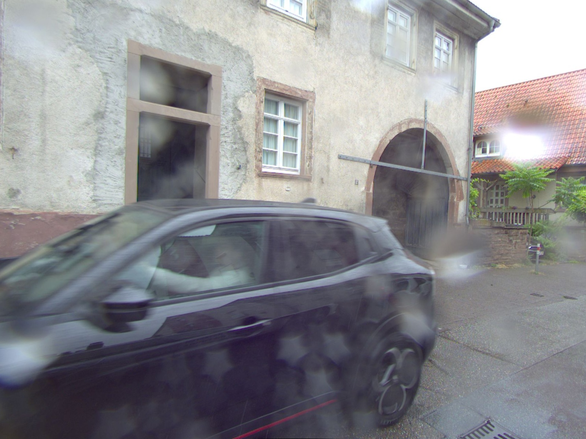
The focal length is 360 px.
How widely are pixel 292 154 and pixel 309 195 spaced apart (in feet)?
2.92

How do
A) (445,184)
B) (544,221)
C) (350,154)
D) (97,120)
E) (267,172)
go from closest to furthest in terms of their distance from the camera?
(97,120), (267,172), (350,154), (445,184), (544,221)

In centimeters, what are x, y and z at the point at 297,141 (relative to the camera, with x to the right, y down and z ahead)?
(9, -155, 742)

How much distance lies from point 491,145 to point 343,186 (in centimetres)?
1641

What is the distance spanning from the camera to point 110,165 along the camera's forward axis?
524 centimetres

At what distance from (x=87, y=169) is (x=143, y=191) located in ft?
7.28

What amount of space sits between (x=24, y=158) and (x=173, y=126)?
3.24m

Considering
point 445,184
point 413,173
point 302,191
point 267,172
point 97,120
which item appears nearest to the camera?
point 97,120

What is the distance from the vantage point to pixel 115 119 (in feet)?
17.3

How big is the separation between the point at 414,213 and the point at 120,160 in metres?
9.18

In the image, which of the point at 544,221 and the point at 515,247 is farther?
the point at 544,221

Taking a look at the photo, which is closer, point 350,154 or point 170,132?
point 170,132

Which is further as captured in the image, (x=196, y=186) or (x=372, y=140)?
(x=372, y=140)

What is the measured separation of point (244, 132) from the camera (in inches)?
255

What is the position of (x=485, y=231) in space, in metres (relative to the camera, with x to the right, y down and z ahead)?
(6.26, 0.36, 11.64)

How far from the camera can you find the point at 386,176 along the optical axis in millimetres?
12911

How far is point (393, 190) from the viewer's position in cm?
1269

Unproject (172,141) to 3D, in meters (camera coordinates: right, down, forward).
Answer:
(-2.50, -1.56, 7.53)

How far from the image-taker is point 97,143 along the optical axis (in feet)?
16.8

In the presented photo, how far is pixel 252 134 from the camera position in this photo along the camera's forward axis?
21.7ft

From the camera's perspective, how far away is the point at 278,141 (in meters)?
7.14

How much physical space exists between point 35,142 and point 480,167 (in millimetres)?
19634

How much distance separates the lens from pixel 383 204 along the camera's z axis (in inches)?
513
